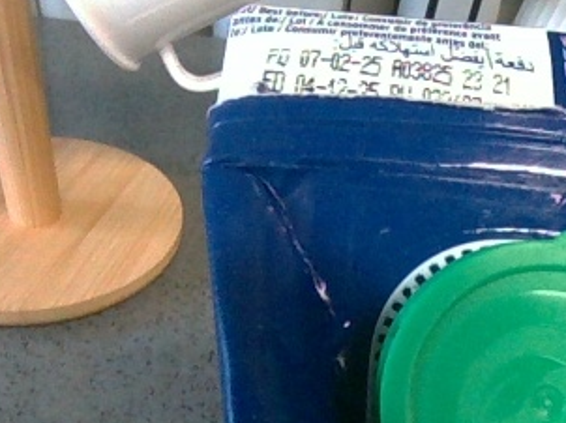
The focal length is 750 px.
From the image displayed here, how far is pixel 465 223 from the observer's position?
7.3cm

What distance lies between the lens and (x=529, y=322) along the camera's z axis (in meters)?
0.06

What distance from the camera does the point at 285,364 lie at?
70 mm

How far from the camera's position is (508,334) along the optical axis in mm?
64

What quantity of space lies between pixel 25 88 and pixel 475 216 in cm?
26.8

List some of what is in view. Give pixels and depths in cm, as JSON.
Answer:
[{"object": "wooden stand", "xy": [0, 135], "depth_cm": 32.2}, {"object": "green screw cap", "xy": [536, 414], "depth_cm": 6.3}]

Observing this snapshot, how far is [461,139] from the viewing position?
0.08 metres

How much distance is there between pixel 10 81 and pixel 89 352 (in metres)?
0.11

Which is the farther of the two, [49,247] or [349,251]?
[49,247]

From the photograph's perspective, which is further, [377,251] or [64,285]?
[64,285]

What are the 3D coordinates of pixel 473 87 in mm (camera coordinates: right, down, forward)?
(20, -13, 80)

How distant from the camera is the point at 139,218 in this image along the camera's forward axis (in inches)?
14.06

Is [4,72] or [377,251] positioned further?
[4,72]

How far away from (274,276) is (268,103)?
0.062 feet

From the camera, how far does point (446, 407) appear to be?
63 millimetres

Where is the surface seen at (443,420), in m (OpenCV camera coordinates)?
(0.014, 0.018, 0.063)

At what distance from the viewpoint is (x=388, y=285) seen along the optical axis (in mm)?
73
